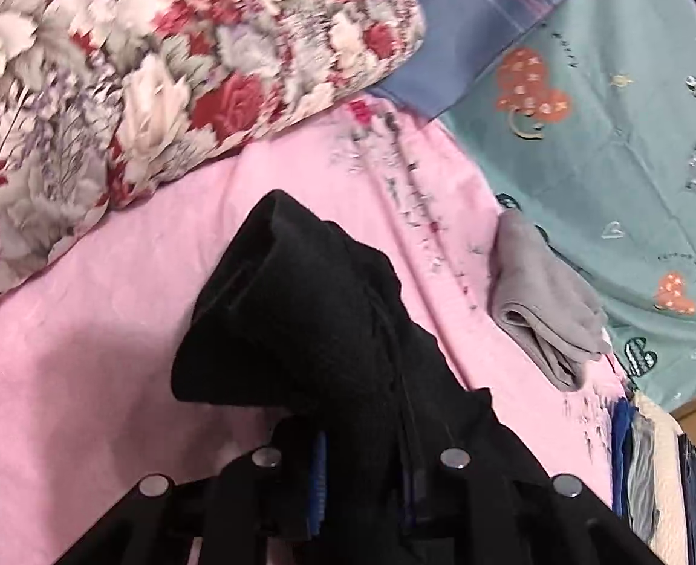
### How far away does the spot at pixel (571, 499) sit from the point where this was shot? Reply in plain English.
Roughly 5.5 cm.

### Depth of the spot at pixel (597, 334) from the viewer? Reply in plain English.
47.7 cm.

### What is the direct line distance between the spot at pixel (355, 164) and the spot at pixel (571, 499)? Reply in plain English.
Roughly 40.7 cm in a straight line.

### What's the distance from my viewpoint to the spot at pixel (355, 164)? Reply in plain English.
I'd say 41.8 cm.

### Estimate the camera's range to the spot at pixel (155, 457). Reply in plain English.
Approximately 14.6 cm.

